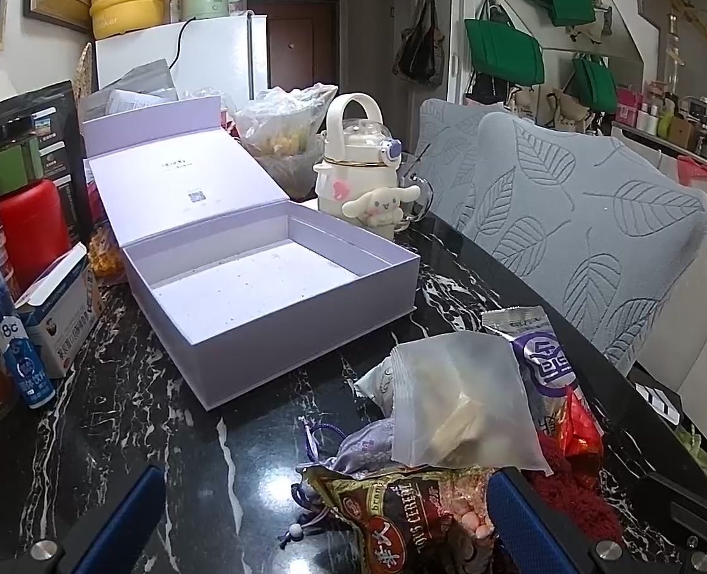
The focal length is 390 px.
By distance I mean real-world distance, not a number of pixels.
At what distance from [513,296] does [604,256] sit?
0.167 m

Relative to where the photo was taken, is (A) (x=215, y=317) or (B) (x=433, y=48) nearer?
(A) (x=215, y=317)

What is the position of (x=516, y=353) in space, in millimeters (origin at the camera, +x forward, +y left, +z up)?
(254, -114, -43)

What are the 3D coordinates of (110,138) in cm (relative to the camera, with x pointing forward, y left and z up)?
(46.3, 34.4, 23.6)

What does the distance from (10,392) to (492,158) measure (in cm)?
74.0

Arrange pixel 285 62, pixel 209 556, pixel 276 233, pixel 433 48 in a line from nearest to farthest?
pixel 209 556, pixel 276 233, pixel 433 48, pixel 285 62

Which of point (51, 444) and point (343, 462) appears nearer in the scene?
point (343, 462)

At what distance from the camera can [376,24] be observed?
112.72 inches

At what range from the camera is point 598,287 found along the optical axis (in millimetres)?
452

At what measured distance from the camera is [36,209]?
0.961 feet

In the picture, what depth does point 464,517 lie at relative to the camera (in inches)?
5.53

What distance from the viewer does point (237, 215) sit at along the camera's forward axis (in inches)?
17.77

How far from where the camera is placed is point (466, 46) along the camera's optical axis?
1.737 metres

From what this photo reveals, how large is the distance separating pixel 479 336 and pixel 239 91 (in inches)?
43.75

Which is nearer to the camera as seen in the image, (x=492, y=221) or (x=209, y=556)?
(x=209, y=556)

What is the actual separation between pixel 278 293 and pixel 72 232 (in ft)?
1.007

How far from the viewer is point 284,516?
188mm

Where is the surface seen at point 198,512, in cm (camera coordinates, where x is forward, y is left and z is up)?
(18.4, 8.9, -12.8)

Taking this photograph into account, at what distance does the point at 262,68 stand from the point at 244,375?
107.0 centimetres

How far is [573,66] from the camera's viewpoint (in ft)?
6.262

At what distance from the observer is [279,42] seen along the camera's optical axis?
3318 millimetres

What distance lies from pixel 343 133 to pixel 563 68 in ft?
7.961

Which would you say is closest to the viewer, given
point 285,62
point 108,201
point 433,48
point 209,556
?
point 209,556
